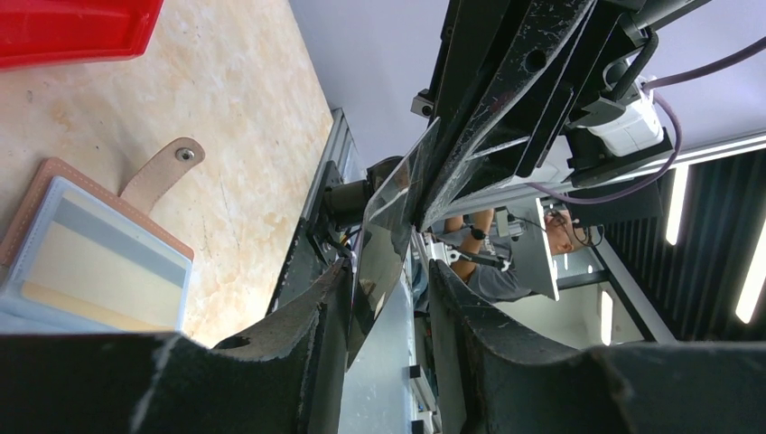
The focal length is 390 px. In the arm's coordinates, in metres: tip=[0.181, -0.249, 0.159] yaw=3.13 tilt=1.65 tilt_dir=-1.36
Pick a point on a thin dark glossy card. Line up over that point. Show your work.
Thin dark glossy card: at (387, 235)
Where the gripper would land: (82, 347)
Offset right in the image ≈ -0.018 m (measured parallel to the ground, though from here the point appears right of the landing spot)
Offset up in the image ≈ -0.004 m
Image right, in the arm's axes = (cos(yaw), sin(yaw)) = (cos(3.13), sin(3.13)) = (-1.000, 0.012)
Image up, in the arm's axes = (-sin(yaw), cos(yaw)) = (-0.012, -1.000)
Move = offset right × image right + offset up × image up = -0.018 × (-1.000, 0.012) + (-0.004) × (-0.012, -1.000) = (0.018, 0.004) m
Goal = tip + move = (0.181, -0.249) + (0.018, 0.004) = (0.199, -0.245) m
Distance to move = √(0.018² + 0.004²) = 0.018 m
Lined up before the move (within 0.02 m)? 0.018 < 0.02, so yes
